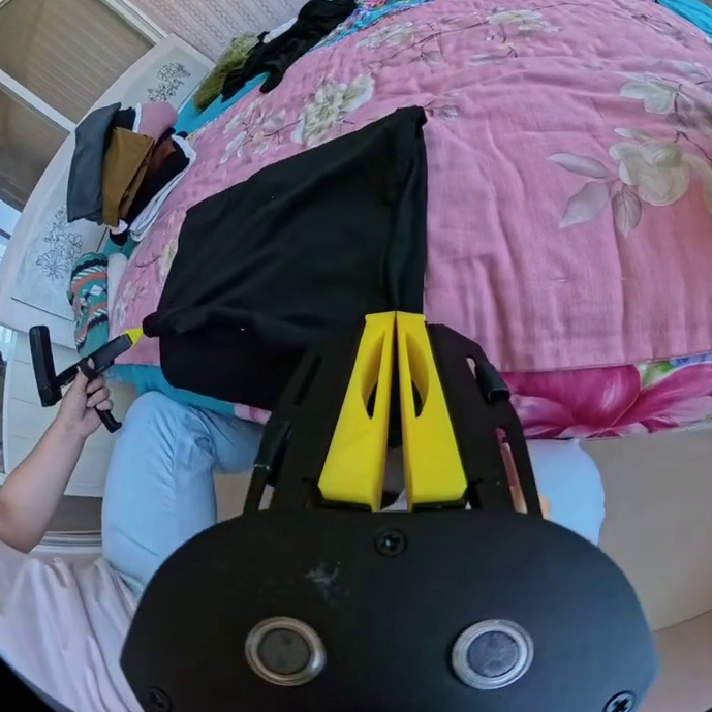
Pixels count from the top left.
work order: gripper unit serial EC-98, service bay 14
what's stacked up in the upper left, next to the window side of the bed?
a pile of folded clothes
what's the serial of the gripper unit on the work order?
EC-98
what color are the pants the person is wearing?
the pants are light blue.
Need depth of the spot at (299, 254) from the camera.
293 mm
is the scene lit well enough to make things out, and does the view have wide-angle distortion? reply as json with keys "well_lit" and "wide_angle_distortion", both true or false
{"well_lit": true, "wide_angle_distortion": true}
